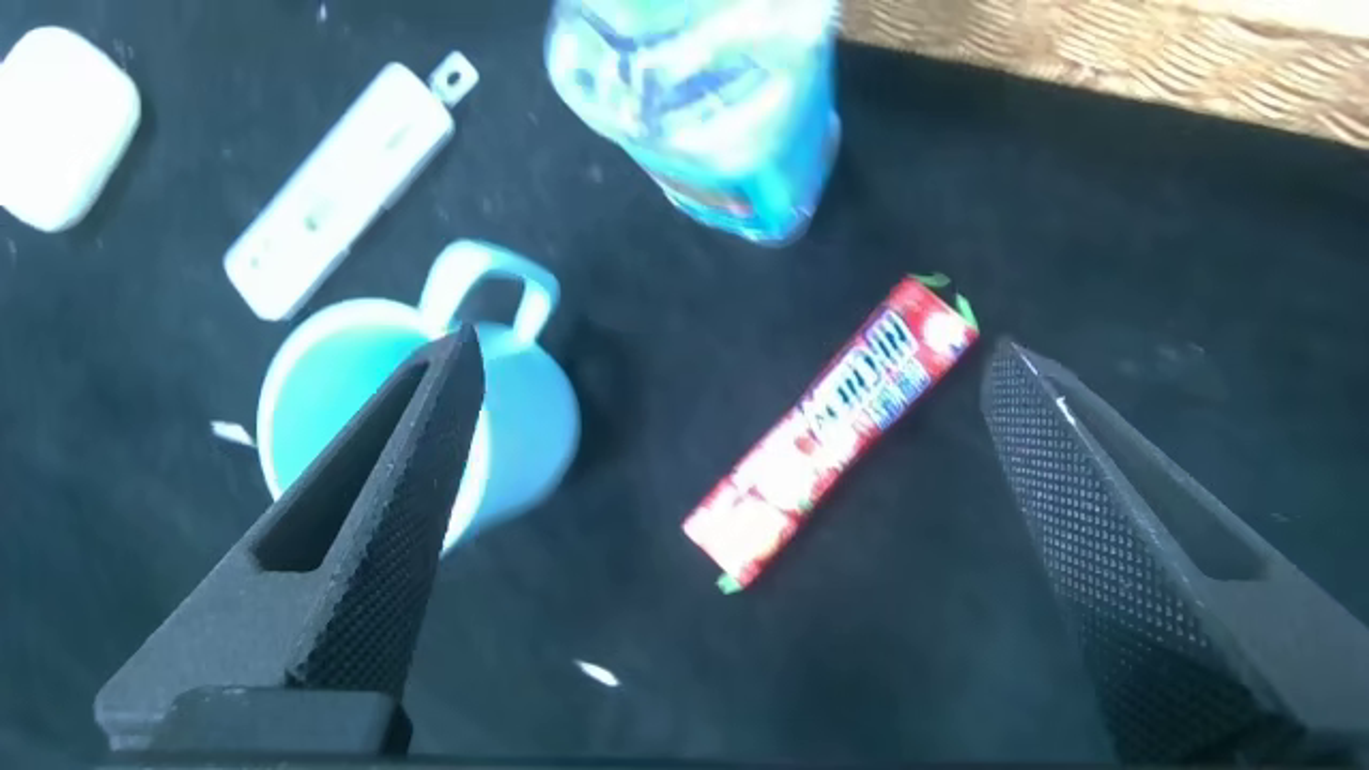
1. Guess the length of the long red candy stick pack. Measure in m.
~0.125 m
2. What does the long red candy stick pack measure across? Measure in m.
~0.028 m
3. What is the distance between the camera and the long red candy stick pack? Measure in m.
~0.243 m
